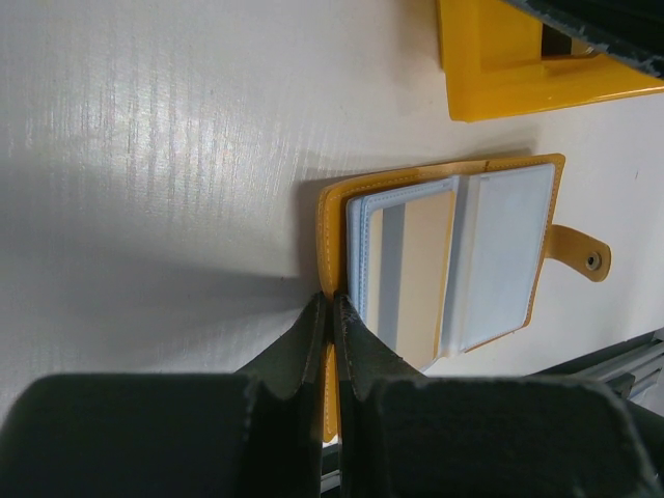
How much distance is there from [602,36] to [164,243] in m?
0.112

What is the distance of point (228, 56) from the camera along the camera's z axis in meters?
0.107

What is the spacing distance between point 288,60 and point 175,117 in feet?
0.123

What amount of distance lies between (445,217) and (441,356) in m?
0.076

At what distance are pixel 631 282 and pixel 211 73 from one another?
1.524 ft

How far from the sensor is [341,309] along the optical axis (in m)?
0.124

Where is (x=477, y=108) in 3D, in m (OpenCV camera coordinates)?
(0.044, -0.046, 0.126)

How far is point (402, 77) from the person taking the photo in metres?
0.146

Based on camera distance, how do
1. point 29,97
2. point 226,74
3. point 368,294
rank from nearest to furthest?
point 29,97, point 226,74, point 368,294

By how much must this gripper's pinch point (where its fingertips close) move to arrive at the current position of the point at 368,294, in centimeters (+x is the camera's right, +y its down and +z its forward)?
(1.4, -0.3, 0.3)

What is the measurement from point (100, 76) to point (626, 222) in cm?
39.8

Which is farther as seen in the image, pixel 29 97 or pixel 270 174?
pixel 270 174

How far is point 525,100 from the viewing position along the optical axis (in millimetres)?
123

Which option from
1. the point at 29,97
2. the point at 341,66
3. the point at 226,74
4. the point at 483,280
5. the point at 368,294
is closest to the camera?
the point at 29,97

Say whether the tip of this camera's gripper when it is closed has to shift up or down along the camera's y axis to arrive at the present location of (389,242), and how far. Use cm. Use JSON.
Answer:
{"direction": "up", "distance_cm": 2.2}

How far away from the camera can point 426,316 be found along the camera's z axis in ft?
0.609

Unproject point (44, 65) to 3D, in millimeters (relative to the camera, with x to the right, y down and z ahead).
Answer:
(-61, -40, 85)

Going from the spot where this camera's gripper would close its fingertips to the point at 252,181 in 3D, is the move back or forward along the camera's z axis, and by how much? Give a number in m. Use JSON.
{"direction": "back", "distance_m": 0.027}

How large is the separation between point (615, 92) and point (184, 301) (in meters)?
0.142

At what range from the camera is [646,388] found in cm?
62.5

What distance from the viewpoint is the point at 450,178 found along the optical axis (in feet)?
0.547

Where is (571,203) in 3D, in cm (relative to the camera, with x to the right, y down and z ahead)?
(15.7, -3.4, 26.9)

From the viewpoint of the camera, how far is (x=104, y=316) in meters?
0.108

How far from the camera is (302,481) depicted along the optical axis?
65 mm

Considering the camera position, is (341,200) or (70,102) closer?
(70,102)

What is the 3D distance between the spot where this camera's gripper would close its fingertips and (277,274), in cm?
2.3

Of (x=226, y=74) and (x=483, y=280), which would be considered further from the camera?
(x=483, y=280)
